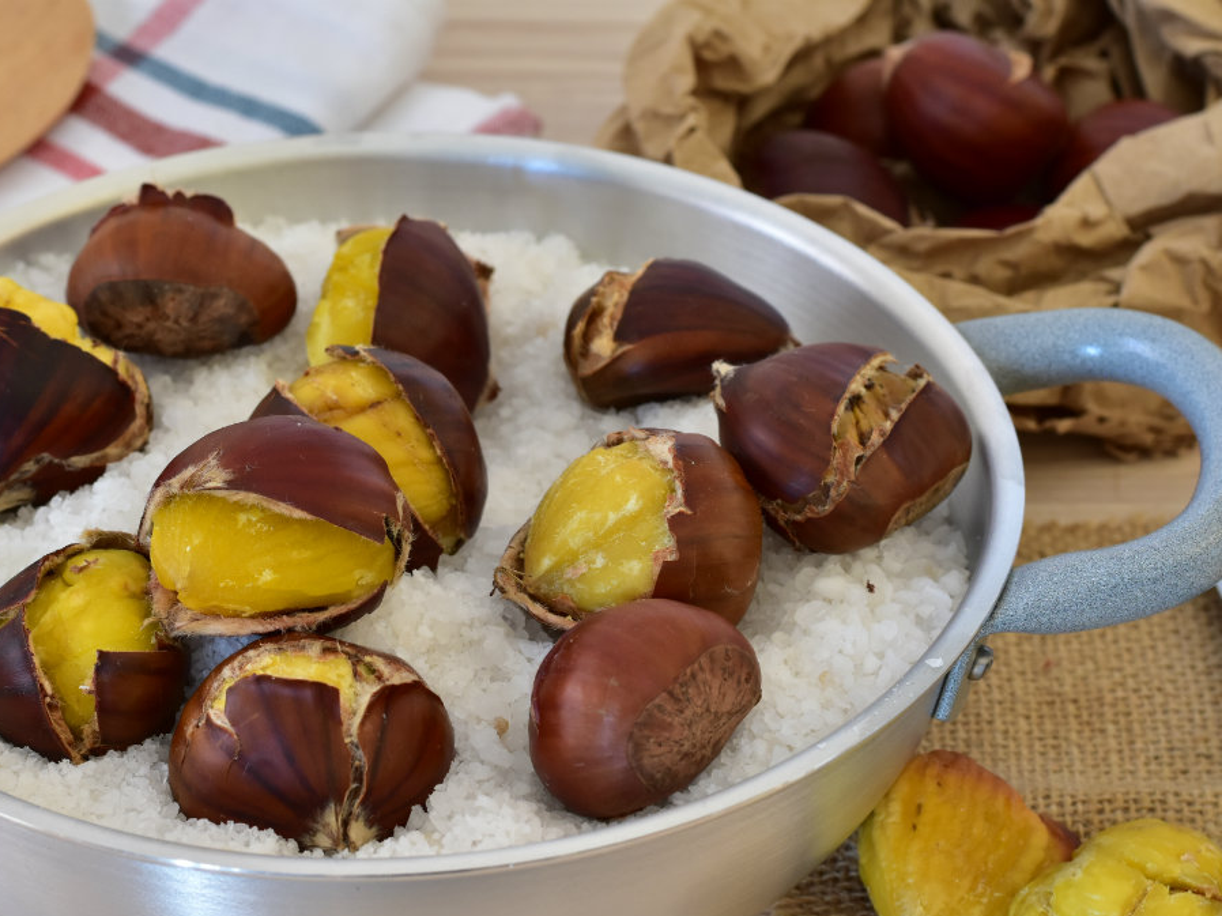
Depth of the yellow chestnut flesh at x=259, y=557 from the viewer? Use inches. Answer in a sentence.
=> That's 11.8 inches.
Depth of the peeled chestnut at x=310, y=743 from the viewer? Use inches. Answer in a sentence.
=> That's 11.4 inches.
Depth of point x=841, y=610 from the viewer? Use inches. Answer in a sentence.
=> That's 12.9 inches.
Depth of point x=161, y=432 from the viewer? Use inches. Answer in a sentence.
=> That's 14.2 inches.
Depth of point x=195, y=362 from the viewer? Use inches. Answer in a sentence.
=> That's 14.9 inches.
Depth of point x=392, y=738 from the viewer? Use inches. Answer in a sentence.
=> That's 11.6 inches.
